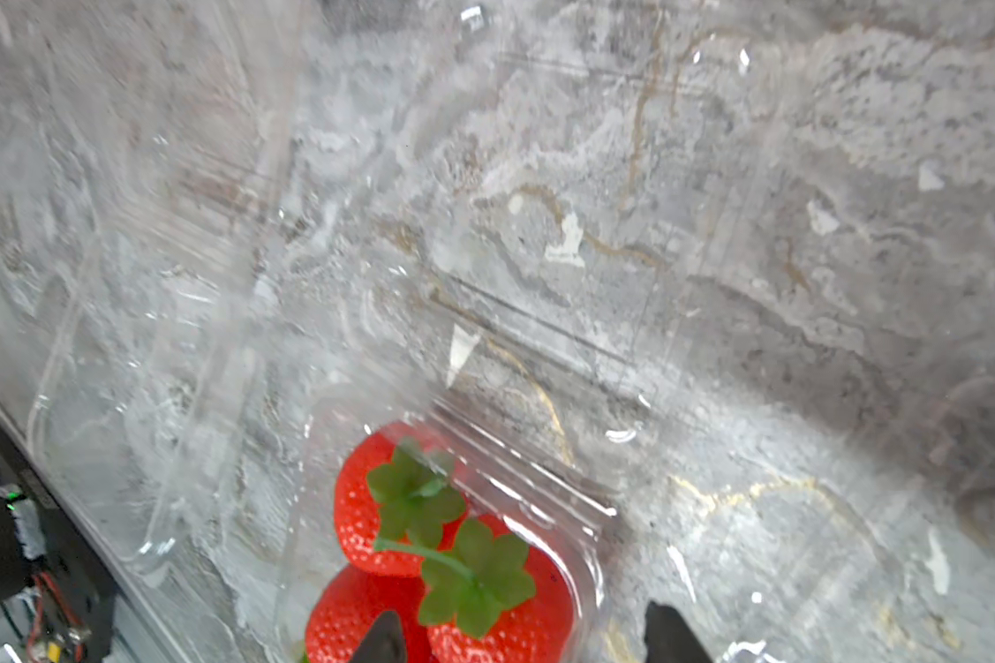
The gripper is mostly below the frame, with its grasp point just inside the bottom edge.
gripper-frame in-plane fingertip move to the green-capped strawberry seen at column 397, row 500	left: 0.036 metres, down: 0.022 metres
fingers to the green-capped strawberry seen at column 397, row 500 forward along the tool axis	0.054 metres
